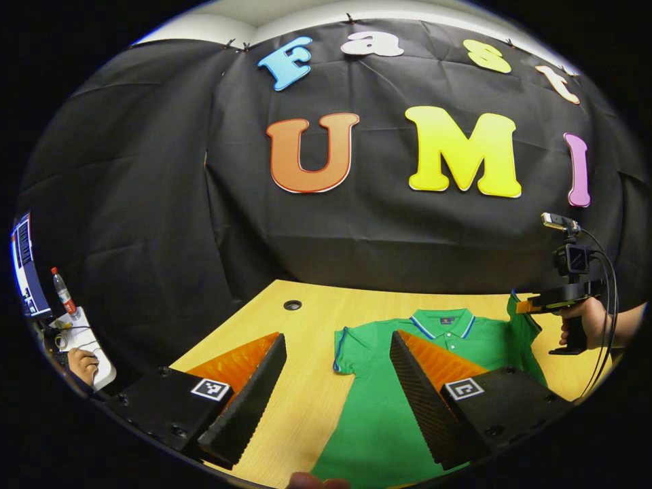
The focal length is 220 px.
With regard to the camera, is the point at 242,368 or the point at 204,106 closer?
the point at 242,368

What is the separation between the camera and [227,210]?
732 millimetres

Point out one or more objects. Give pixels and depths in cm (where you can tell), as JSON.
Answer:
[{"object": "green polo shirt", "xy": [379, 407], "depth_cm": 24.5}, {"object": "bottle", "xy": [62, 292]}, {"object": "monitor", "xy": [26, 268]}, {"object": "wooden worktop", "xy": [311, 407], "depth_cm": 25.7}, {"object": "black cloth wall", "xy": [182, 204], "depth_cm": 61.6}, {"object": "side desk", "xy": [89, 343]}]

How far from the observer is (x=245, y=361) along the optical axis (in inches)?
3.98

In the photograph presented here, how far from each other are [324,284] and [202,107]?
0.903m

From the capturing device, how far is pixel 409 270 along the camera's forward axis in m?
0.613

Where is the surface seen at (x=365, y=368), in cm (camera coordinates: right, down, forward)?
(7.0, 26.3, 34.1)

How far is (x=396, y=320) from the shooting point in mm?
488

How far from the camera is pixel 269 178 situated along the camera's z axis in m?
0.684

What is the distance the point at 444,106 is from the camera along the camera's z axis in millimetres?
440

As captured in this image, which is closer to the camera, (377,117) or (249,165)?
(377,117)

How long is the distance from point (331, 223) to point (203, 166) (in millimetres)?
531

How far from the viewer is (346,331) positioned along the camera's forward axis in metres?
0.452

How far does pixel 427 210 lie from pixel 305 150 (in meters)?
0.426

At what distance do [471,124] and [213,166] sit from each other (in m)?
0.858

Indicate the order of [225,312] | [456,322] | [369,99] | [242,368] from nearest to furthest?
[242,368] < [456,322] < [369,99] < [225,312]

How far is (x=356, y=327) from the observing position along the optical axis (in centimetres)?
48.2

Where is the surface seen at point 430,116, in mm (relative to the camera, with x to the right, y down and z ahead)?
(289, -421, 467)
